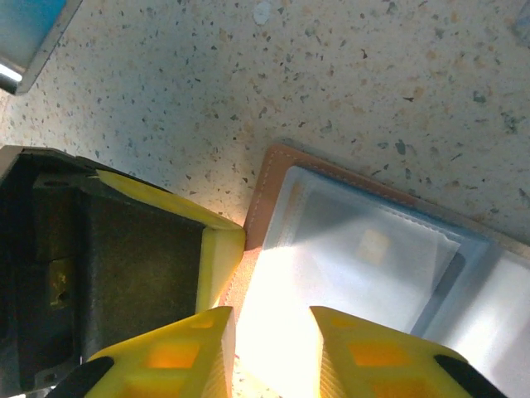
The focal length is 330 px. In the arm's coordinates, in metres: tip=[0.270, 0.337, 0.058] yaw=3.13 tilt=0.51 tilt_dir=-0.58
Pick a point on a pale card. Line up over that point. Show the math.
Pale card: at (368, 249)
Where the gripper would land: (308, 278)
Error right in the image ≈ 0.022 m
Error up in the image ≈ 0.015 m
Image right, in the arm's axes = (cos(yaw), sin(yaw)) = (cos(3.13), sin(3.13)) = (-1.000, 0.012)
Image up, in the arm's axes = (-sin(yaw), cos(yaw)) = (-0.012, -1.000)
Move = error right * image right + error up * image up = 0.022 * (-1.000, 0.012) + 0.015 * (-0.012, -1.000) = (-0.022, -0.015) m
Goal = tip + move = (0.270, 0.337) + (-0.022, -0.015) = (0.248, 0.322) m
Distance to move = sqrt((-0.022)^2 + (-0.015)^2) = 0.027 m
Already lined up (within 0.02 m)? 0.027 >= 0.02, so no
